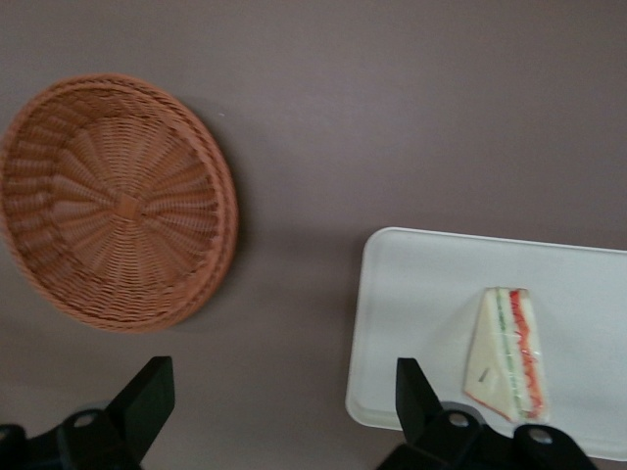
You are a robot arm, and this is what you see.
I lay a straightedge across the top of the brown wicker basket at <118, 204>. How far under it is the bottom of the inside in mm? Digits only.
45
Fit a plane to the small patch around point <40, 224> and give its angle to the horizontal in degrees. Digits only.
56
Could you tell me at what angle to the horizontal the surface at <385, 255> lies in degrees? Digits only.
4
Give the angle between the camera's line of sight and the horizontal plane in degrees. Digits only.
78
